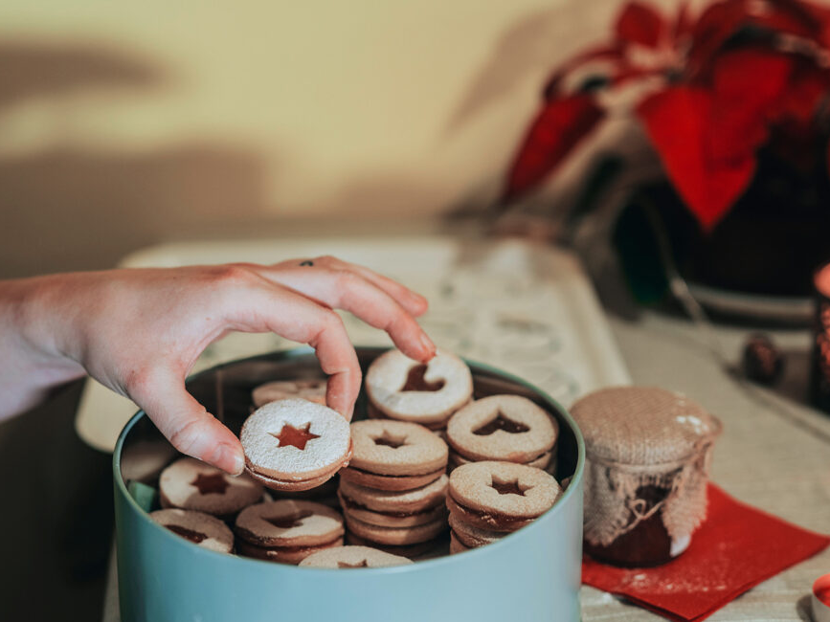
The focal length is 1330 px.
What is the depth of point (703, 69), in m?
0.875
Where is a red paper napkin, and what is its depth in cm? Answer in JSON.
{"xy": [712, 562], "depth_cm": 67.1}
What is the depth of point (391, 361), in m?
0.669
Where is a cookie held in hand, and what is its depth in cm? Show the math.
Pixel: (296, 444)
Edge pixels: (243, 447), (350, 441)
Size in the image = sqrt((350 - 243)**2 + (447 - 441)**2) = 107 px
True size ~ 4.8 cm
Distance = focal length * true size / size in the image = 1330 * 4.8 / 107 = 59.7 cm
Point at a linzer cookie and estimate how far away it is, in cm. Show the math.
Pixel: (394, 503)
Edge pixels: (341, 503), (444, 505)
Size in the image = sqrt((444 - 341)**2 + (505 - 503)**2) = 103 px
True size ~ 4.7 cm
Distance = focal length * true size / size in the image = 1330 * 4.7 / 103 = 60.7 cm
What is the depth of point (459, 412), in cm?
63.6
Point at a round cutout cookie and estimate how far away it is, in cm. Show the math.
Pixel: (396, 497)
Edge pixels: (342, 497), (445, 496)
Size in the image = sqrt((445 - 342)**2 + (497 - 496)**2) = 103 px
True size ~ 4.7 cm
Distance = focal length * true size / size in the image = 1330 * 4.7 / 103 = 60.7 cm
